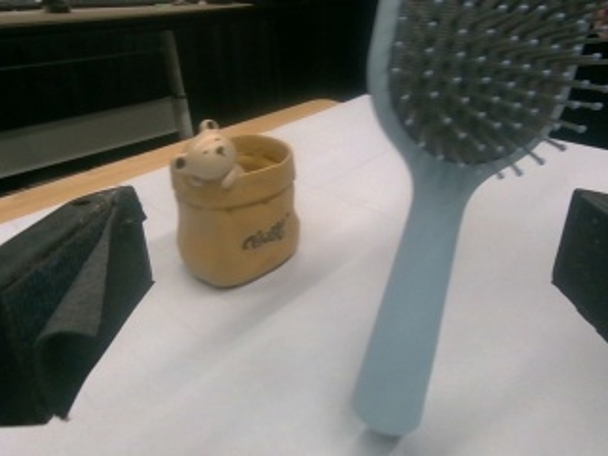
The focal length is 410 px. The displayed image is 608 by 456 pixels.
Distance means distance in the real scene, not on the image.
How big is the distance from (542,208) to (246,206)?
0.264 metres

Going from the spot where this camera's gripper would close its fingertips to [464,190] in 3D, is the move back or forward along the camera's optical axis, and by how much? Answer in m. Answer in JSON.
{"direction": "forward", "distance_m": 0.036}

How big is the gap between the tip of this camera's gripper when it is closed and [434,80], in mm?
57

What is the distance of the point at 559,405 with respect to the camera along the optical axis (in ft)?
0.626

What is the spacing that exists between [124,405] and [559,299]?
10.16 inches

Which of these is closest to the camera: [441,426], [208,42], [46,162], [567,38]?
[567,38]

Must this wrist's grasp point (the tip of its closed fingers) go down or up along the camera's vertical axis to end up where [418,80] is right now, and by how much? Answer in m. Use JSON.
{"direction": "up", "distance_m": 0.043}

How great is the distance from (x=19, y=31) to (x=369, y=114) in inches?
32.16

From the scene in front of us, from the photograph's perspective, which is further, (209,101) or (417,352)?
(209,101)

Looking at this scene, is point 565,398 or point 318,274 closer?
point 565,398

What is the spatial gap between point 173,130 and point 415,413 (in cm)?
184.6

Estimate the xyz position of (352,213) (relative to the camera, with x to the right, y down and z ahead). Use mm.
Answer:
(42, -12, 350)

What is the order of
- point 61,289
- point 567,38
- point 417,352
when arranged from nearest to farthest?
point 61,289 < point 567,38 < point 417,352

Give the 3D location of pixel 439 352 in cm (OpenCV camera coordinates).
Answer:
(7.5, 6.8, 22.2)

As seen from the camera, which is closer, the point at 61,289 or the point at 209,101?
the point at 61,289

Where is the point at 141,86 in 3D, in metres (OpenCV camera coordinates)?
(-0.672, -0.590, 1.760)

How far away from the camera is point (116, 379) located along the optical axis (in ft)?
0.712

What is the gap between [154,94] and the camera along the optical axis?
1.801m

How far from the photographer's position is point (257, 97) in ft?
7.133

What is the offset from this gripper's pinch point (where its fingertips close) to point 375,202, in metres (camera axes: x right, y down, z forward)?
(0.052, -0.019, 0.259)

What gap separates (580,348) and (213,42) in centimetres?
201.0

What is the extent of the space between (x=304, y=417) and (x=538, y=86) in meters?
0.168

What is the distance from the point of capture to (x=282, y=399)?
202 millimetres

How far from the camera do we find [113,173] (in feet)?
1.513

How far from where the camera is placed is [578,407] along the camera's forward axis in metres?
0.190

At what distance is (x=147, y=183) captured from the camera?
410 mm

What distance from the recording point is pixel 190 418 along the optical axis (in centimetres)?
19.6
